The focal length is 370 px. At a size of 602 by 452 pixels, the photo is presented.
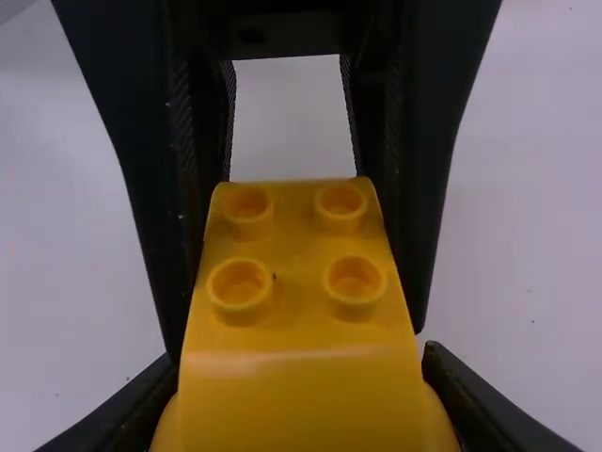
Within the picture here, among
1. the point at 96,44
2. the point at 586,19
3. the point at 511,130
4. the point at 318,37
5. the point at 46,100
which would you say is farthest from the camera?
the point at 586,19

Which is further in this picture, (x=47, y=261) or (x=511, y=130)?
(x=511, y=130)

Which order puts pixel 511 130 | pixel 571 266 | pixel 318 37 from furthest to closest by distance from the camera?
pixel 511 130 > pixel 571 266 > pixel 318 37

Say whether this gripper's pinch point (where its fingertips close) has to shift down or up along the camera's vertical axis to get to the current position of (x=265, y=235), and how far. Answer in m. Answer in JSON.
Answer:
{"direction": "up", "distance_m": 0.034}

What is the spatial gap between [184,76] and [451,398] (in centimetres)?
7.3

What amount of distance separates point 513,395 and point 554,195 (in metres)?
0.096

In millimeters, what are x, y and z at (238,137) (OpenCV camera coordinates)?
(-33, -49, 192)

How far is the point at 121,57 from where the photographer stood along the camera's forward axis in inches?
1.97

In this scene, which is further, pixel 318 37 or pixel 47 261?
pixel 47 261

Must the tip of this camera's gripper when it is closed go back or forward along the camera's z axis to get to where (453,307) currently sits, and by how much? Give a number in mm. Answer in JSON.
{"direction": "forward", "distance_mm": 27}

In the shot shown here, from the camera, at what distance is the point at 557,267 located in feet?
0.431

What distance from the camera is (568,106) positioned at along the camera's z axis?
20.7 cm

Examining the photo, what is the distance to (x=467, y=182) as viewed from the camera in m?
0.164

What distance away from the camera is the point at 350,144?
0.185 meters

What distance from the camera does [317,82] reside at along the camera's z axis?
0.765 feet

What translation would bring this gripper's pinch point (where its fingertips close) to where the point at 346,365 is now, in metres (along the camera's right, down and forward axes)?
(0.005, -0.017, -0.046)

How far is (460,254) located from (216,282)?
0.108 m

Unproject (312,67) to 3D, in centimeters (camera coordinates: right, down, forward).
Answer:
(0.7, -11.0, 24.9)

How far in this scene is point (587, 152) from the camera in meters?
0.178

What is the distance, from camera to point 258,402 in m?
0.048

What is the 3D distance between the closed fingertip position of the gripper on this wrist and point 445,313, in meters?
0.053

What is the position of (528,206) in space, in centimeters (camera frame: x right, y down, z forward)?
(9.4, -1.0, 15.3)

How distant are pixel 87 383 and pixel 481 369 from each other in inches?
4.52

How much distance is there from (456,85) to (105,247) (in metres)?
0.136

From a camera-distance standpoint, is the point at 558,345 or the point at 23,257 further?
the point at 23,257

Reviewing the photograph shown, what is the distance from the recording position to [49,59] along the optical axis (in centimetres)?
26.6
